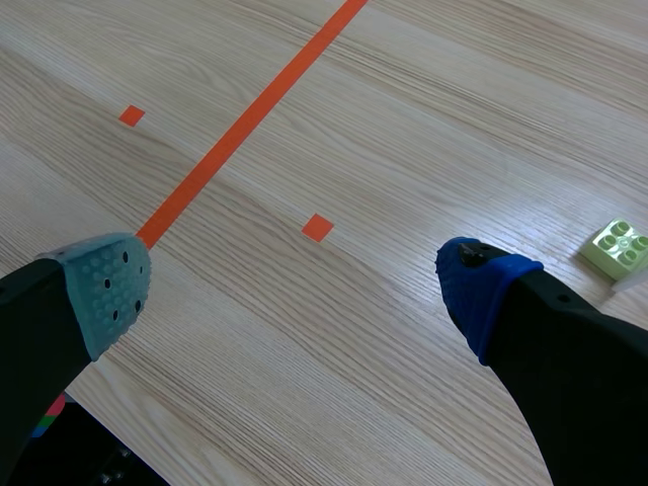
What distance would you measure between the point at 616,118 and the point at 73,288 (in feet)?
1.44

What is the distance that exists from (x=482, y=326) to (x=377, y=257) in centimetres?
22.2

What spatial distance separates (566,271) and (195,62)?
0.40 m

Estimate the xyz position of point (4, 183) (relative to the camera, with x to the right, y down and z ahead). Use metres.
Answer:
(-0.302, -0.053, 0.362)

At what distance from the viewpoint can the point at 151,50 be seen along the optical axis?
1.378ft

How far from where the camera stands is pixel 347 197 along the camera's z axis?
0.34m

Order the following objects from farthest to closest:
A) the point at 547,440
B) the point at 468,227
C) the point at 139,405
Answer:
the point at 468,227 > the point at 139,405 > the point at 547,440

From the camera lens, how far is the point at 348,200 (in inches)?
13.41

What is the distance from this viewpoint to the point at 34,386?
0.08m

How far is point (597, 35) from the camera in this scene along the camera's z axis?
0.40 m

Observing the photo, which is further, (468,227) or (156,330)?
(468,227)

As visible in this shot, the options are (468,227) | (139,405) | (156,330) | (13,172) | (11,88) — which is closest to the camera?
(139,405)

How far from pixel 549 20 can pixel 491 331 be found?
0.45m

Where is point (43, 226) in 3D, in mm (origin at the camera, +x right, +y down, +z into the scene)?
(-252, -13, 343)

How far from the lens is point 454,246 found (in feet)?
0.36

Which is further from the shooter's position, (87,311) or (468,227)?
(468,227)

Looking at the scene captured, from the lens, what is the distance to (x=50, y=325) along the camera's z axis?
8.2 cm

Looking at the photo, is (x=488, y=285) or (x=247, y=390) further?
(x=247, y=390)

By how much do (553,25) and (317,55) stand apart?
9.80 inches

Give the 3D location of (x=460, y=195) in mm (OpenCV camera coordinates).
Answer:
(111, -39, 338)

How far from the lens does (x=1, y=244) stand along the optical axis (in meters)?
0.34

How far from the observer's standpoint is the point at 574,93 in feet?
1.23

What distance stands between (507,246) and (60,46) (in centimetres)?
50.2
